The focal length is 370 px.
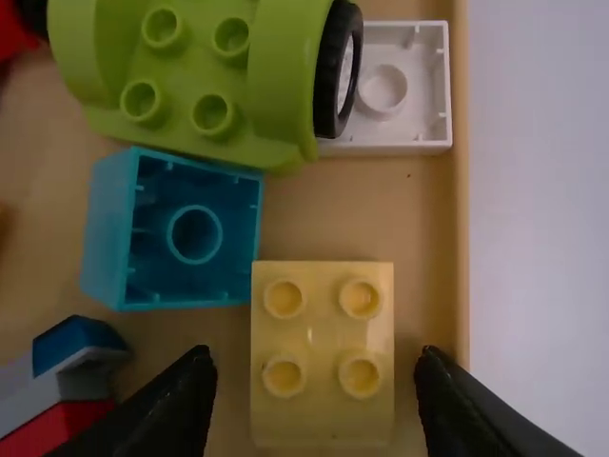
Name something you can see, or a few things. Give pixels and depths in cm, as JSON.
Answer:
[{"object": "white brick", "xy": [419, 86], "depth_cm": 9.5}, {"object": "teal brick", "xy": [194, 234], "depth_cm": 8.7}]

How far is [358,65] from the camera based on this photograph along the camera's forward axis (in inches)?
3.38

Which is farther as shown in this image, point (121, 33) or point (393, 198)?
point (393, 198)

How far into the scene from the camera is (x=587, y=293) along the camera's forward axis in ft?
0.339

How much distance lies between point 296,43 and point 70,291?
9.0cm

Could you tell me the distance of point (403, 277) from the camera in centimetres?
9.9

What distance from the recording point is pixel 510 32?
0.107m

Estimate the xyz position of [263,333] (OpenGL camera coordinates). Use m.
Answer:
(-0.011, -0.023, -0.083)

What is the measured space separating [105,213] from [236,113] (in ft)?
0.121

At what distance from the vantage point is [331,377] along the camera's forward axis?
0.268 feet

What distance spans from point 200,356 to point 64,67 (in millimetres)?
68

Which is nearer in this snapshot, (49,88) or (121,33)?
(121,33)

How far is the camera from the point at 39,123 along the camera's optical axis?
0.105 meters

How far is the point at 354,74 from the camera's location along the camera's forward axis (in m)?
0.086

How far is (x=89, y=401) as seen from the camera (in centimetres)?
8.9

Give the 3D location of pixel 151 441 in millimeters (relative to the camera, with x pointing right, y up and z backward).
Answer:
(-27, -34, -61)

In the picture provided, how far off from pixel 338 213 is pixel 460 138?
1.47 inches
